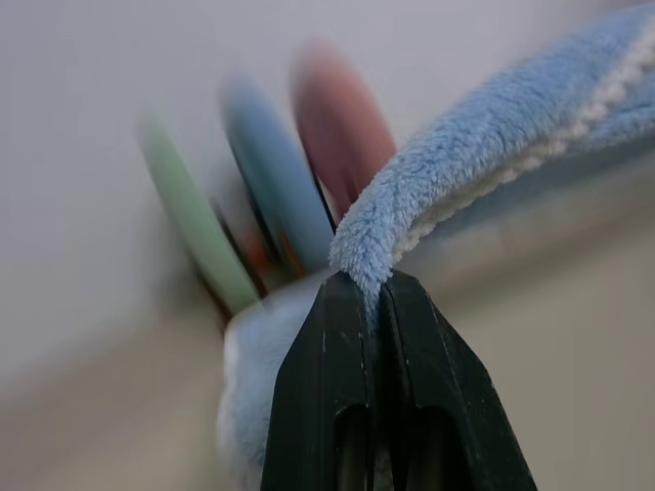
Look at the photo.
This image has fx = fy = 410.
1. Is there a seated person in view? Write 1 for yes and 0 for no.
0
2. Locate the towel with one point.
(492,142)
